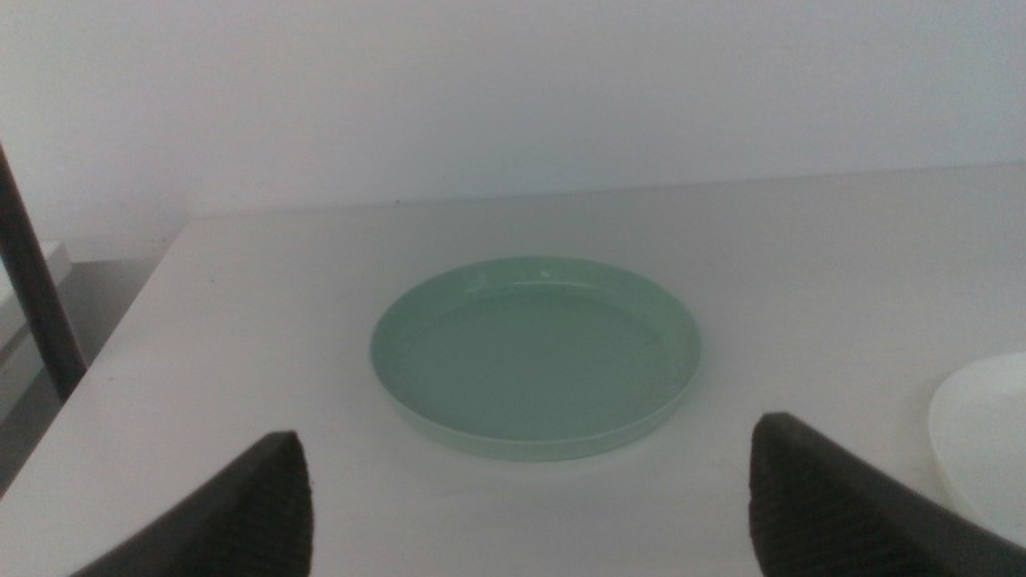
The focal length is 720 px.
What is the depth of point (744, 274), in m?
0.51
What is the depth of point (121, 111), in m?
0.57
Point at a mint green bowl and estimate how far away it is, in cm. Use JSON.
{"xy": [536, 350], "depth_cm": 42.5}
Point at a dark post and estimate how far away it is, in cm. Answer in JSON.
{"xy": [20, 246], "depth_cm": 38.4}
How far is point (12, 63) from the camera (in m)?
0.55
